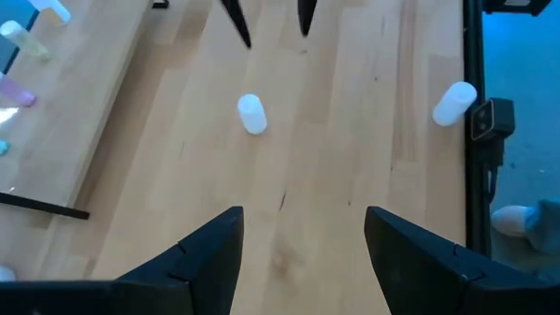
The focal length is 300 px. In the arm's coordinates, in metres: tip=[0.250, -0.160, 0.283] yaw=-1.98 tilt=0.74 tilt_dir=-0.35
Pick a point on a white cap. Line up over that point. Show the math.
White cap: at (458, 98)
Where the gripper would land: (297, 274)
Gap right in the image ≈ 0.205 m
Gap up in the image ≈ 0.201 m
Image right, in the arm's axes = (cos(yaw), sin(yaw)) = (cos(-1.98), sin(-1.98)) = (-0.398, -0.917)
Image up, in the arm's axes = (-sin(yaw), cos(yaw)) = (0.917, -0.398)
Move = gap right × image right + gap up × image up = 0.205 × (-0.398, -0.917) + 0.201 × (0.917, -0.398) = (0.103, -0.268) m
Target = tip + move = (0.250, -0.160) + (0.103, -0.268) = (0.353, -0.428) m
Length of the move = √(0.103² + (-0.268)²) = 0.287 m
Already lined up (within 0.02 m)? 0.287 ≥ 0.02, so no
